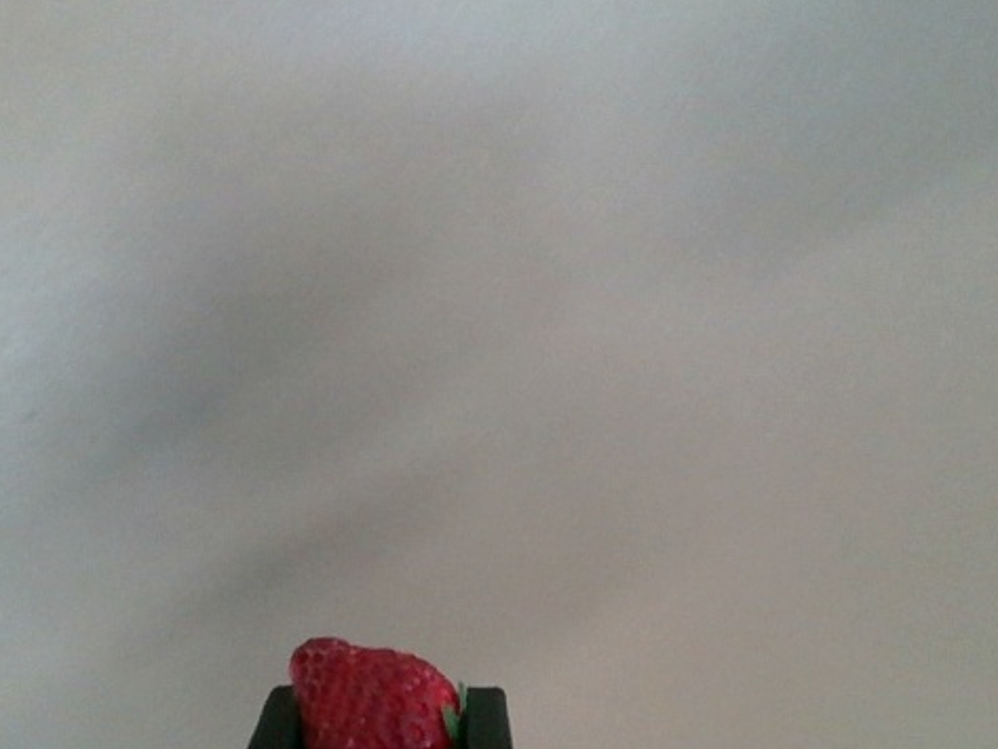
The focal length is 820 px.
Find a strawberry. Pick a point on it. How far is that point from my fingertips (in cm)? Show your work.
Where the fingertips would meet: at (388, 726), depth ≈ 16.4 cm
Strawberry: at (378, 709), depth ≈ 13.5 cm
Ahead = object depth - fingertip depth = 13.5 - 16.4 = -2.9 cm
Right of the fingertips ≈ 0.0 cm
Down from the fingertips ≈ -1.3 cm
Straight-line distance = √(ahead² + right² + down²) = √((-2.9)² + 0.0² + (-1.3)²) = 3.2 cm
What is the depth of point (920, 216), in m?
0.287
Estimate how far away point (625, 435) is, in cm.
32.2
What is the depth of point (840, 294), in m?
0.299
